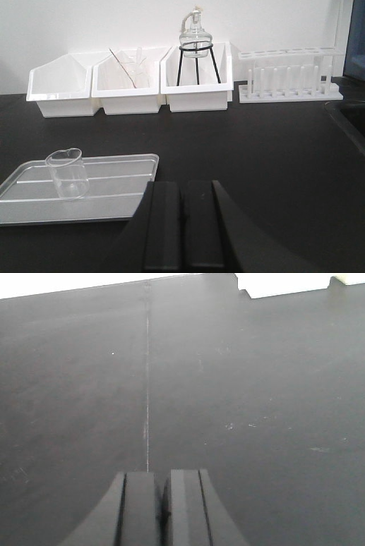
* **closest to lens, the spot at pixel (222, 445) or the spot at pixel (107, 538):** spot at pixel (107, 538)
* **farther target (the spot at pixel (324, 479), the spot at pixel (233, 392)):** spot at pixel (233, 392)
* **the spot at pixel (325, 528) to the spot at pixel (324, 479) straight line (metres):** 0.045
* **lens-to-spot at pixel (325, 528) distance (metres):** 0.249
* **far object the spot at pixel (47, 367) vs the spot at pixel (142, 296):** spot at pixel (142, 296)
